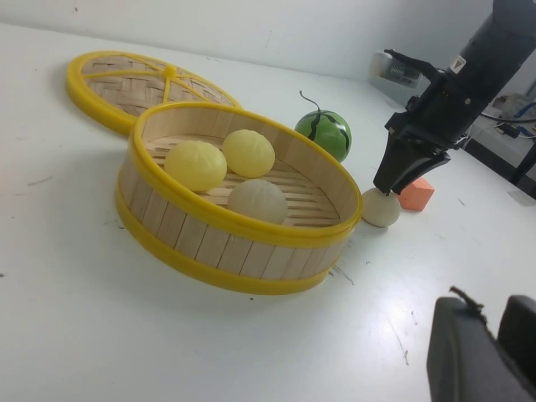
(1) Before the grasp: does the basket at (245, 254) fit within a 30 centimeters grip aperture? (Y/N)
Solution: Y
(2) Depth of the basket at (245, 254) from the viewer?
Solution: I'd estimate 39.4 centimeters.
